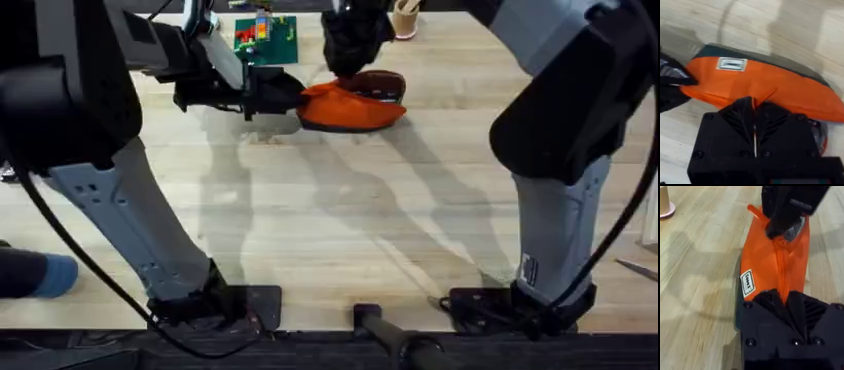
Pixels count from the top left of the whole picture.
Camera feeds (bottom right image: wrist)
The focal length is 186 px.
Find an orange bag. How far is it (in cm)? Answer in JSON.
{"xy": [771, 262], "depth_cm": 22.5}
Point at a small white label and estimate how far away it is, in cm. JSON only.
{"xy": [748, 283], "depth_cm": 24.5}
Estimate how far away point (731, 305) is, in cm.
27.4
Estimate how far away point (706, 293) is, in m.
0.284
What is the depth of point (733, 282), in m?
0.305
